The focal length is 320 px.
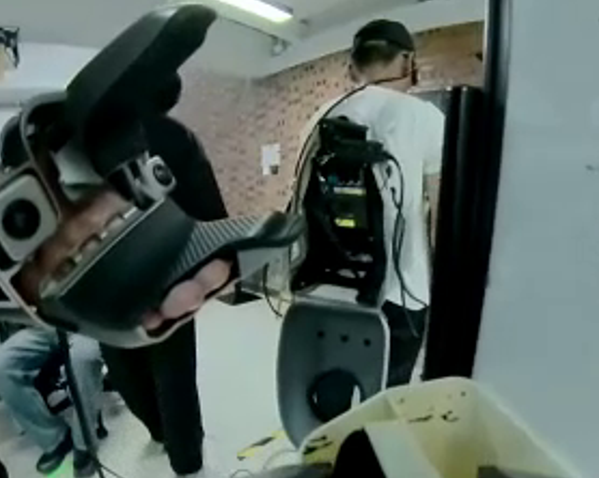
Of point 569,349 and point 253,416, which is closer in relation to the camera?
point 569,349

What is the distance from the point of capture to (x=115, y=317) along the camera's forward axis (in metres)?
0.163

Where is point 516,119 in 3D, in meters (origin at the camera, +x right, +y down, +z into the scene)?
(0.098, -0.062, 0.131)

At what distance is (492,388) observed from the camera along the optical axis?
0.456 ft

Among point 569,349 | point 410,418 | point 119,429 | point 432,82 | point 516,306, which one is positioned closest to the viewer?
point 569,349

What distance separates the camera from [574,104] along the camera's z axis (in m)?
0.096

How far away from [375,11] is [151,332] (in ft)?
11.107

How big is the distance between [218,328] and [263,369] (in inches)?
33.35

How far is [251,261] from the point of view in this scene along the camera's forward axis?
0.179 meters

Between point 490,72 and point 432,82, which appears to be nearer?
point 490,72

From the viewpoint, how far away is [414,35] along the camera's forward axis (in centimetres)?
242.9

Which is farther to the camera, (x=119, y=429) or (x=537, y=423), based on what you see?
(x=119, y=429)

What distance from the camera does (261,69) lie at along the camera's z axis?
388.3 centimetres

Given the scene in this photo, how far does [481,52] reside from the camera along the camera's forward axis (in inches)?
79.28

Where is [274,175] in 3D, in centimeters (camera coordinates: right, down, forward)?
(-28.8, -71.6, 381.9)

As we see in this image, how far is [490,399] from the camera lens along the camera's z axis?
135mm

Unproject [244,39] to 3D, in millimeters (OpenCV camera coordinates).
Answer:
(-688, -2168, 3513)

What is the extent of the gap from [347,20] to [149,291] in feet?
11.605

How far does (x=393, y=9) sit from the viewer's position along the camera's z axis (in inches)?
101.14

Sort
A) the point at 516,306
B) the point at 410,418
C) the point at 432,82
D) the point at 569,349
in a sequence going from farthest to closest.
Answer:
the point at 432,82 > the point at 410,418 > the point at 516,306 > the point at 569,349

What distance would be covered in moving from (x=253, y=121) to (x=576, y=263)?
13.992 feet

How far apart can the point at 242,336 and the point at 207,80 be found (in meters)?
3.137

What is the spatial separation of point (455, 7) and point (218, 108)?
3.101 metres
